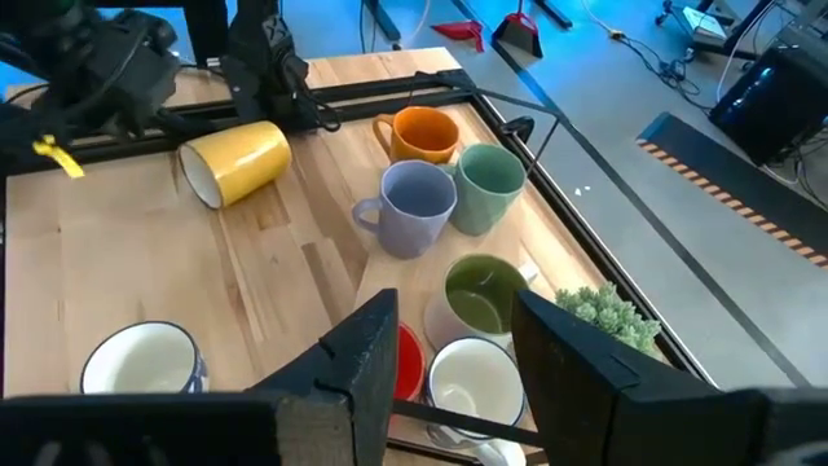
Turned a quarter turn clockwise, would the red mug at (409, 348) sit above the white mug at (145, 361) in the picture?
Answer: no
With pixel x growing to the right, is the x of the white mug at (145, 361) minus the x of the red mug at (409, 348) negative or positive?
Answer: negative
